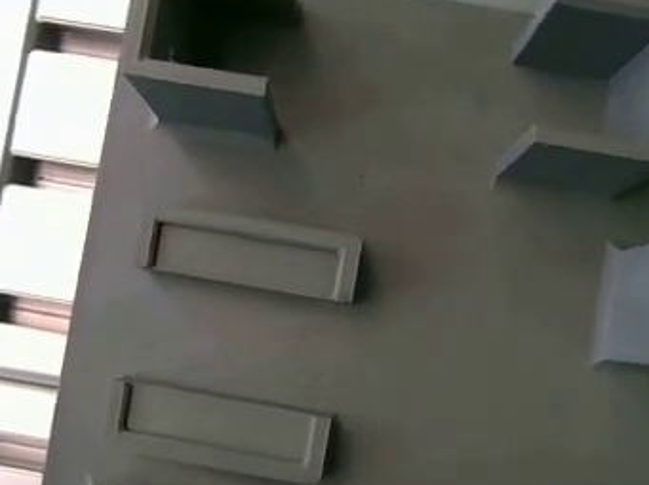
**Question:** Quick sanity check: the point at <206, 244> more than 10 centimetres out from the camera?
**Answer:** Yes.

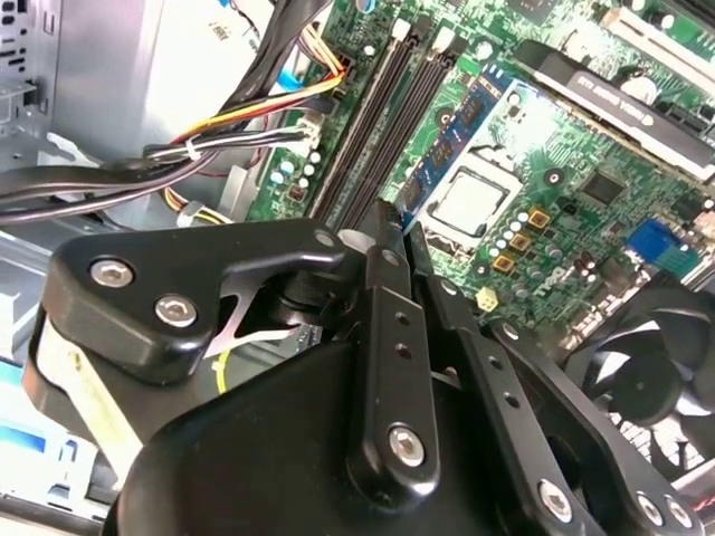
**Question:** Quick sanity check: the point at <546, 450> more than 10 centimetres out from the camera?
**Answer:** No.

